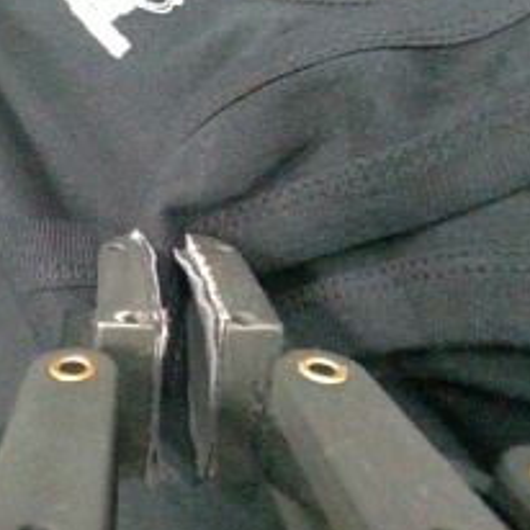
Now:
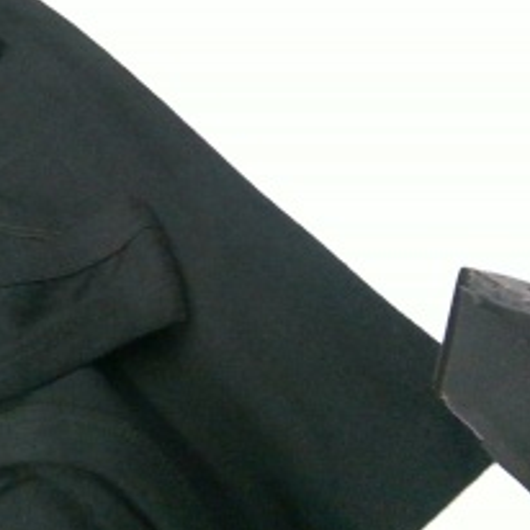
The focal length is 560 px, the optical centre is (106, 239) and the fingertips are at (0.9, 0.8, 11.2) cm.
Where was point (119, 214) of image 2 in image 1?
out of view
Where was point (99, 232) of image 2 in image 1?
out of view
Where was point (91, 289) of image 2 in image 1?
[514, 63]
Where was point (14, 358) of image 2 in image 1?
[400, 171]
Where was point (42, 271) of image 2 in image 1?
[429, 31]
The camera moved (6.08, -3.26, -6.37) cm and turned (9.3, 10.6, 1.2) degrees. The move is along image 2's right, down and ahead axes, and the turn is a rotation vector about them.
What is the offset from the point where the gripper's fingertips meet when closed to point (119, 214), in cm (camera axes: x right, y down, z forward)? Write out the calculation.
Match in image 1: out of view, so can't triangulate
Depth ≈ 20.0 cm
Right of the camera = (x − centre x) × depth ÷ focal length = (119 − 106) × 20.0 ÷ 560 = 0.5 cm
Down from the camera = (y − centre y) × depth ÷ focal length = (214 − 239) × 20.0 ÷ 560 = -0.9 cm
Offset = (right, down, depth) − fingertips = (0.5, -0.9, 20.0) − (0.9, 0.8, 11.2) = (-0.4, -1.7, 8.8) cm
Between the fingers? no
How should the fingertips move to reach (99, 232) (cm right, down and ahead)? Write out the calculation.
Match in image 1: out of view, so can't triangulate
Depth ≈ 19.6 cm
Right of the camera = (x − centre x) × depth ÷ focal length = (99 − 106) × 19.6 ÷ 560 = -0.2 cm
Down from the camera = (y − centre y) × depth ÷ focal length = (232 − 239) × 19.6 ÷ 560 = -0.2 cm
Offset = (right, down, depth) − fingertips = (-0.2, -0.2, 19.6) − (0.9, 0.8, 11.2) = (-1.1, -1.0, 8.4) cm
Between the fingers? no
